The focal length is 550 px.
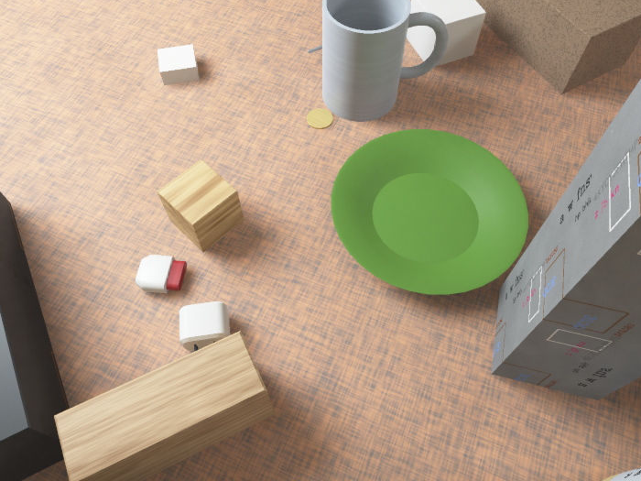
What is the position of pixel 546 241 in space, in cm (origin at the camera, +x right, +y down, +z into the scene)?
(12.6, 0.0, 30.2)

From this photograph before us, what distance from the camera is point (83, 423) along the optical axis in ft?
0.965

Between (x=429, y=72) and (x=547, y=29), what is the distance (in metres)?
0.106

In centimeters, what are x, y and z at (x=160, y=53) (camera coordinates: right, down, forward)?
(-14.5, -17.0, 49.4)

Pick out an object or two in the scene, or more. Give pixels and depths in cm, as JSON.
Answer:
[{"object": "plug", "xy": [203, 324], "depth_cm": 35.9}, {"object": "mug", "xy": [370, 54], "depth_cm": 40.9}, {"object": "block", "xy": [178, 64], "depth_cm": 48.7}]

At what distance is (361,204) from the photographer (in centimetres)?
42.1

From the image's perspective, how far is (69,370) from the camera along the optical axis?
368 millimetres

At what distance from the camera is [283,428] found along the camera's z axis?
0.349 m

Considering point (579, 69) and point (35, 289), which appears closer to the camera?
point (35, 289)

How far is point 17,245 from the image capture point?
0.400 meters

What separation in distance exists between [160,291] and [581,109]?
39.0 cm

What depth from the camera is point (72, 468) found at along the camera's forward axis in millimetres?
283

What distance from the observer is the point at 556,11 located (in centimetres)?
45.3

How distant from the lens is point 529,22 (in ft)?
1.588

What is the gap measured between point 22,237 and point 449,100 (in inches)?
14.58

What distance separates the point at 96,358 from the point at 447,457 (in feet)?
0.780
